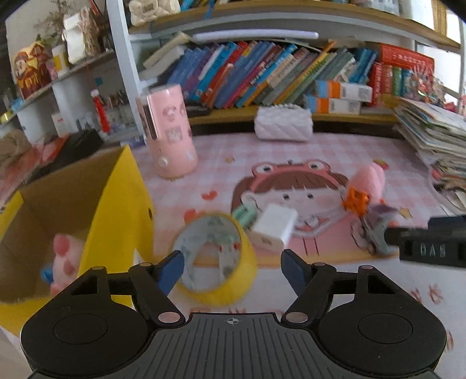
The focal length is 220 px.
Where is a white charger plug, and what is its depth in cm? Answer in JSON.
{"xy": [274, 227], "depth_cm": 24.2}
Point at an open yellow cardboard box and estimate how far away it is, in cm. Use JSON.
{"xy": [122, 210], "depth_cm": 20.4}
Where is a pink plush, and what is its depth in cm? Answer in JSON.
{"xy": [62, 256], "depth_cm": 17.1}
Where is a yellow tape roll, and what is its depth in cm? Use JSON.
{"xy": [215, 259], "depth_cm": 24.8}
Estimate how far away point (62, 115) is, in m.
0.62
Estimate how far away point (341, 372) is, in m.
0.04
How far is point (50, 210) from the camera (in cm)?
27.1
